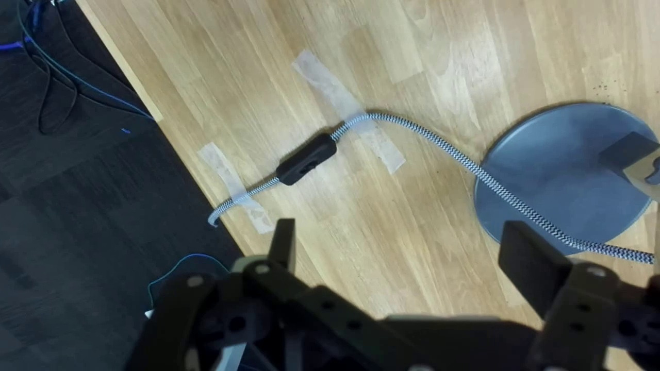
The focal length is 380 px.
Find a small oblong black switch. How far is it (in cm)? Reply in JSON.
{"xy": [317, 151], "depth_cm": 31.7}
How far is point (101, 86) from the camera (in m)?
1.068
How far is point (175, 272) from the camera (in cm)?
139.4
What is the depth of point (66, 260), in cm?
141.1
